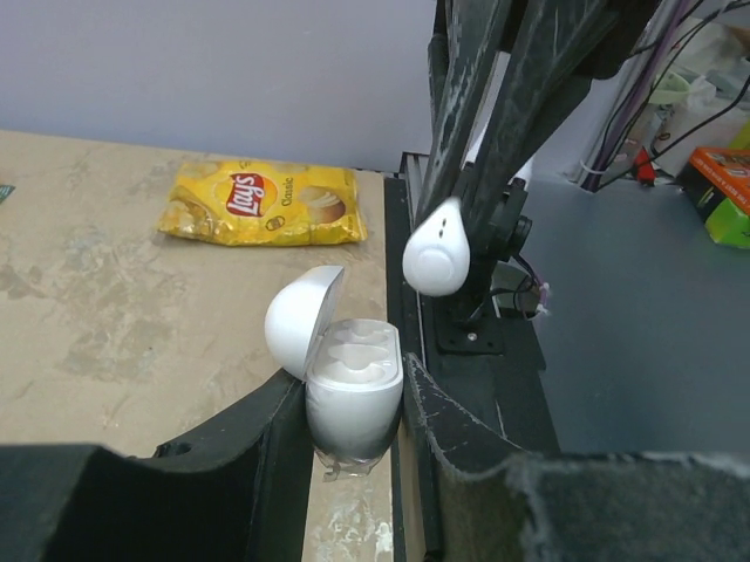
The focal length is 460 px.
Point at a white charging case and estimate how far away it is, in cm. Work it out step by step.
Pixel: (347, 360)
Edges: (302, 275), (386, 449)
Apparent size = √((386 - 302)² + (449 - 275)²) = 193 px
Physical size ≈ 5.0 cm
Distance = focal length · physical size / apparent size = 460 · 5.0 / 193 = 11.9 cm
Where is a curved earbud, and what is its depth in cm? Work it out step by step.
Pixel: (436, 254)
Edges: (427, 217), (443, 295)
Apparent size = √((443 - 427)² + (295 - 217)²) = 80 px
Physical size ≈ 1.9 cm
Distance = focal length · physical size / apparent size = 460 · 1.9 / 80 = 10.9 cm
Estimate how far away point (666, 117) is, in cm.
75.9
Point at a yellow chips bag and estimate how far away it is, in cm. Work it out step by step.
Pixel: (240, 201)
Edges: (169, 203), (356, 203)
Apparent size = 356 - 169 = 187 px
Physical size ≈ 22.6 cm
Distance = focal length · physical size / apparent size = 460 · 22.6 / 187 = 55.6 cm
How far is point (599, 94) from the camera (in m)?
0.665
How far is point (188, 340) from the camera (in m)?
0.439
